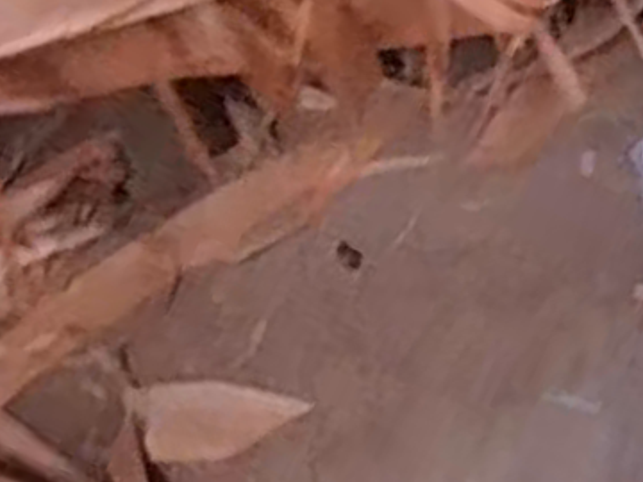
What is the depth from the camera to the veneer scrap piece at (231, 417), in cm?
151.5
